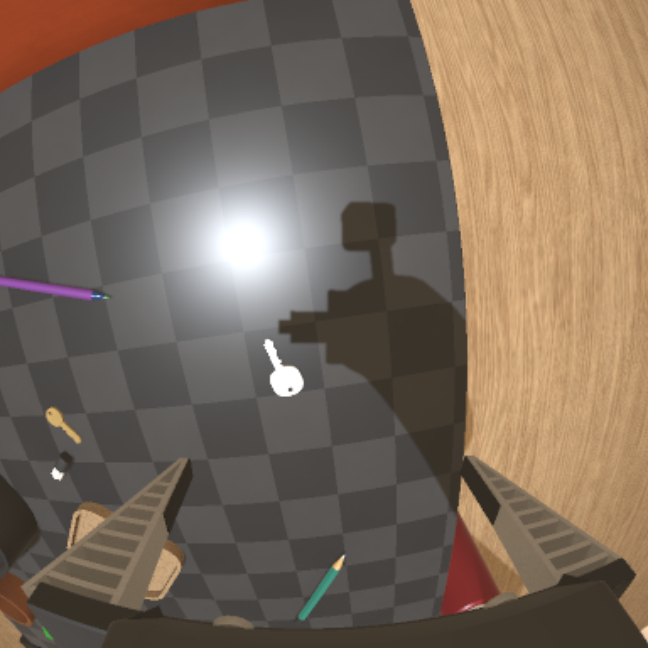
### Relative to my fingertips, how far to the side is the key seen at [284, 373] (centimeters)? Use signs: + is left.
+2

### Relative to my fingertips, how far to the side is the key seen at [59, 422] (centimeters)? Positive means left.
+23

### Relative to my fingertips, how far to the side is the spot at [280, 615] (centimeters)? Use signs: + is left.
+3

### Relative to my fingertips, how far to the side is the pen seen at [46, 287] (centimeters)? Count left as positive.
+22

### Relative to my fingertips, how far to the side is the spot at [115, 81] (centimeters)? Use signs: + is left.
+15

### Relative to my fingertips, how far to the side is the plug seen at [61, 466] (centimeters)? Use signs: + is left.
+24

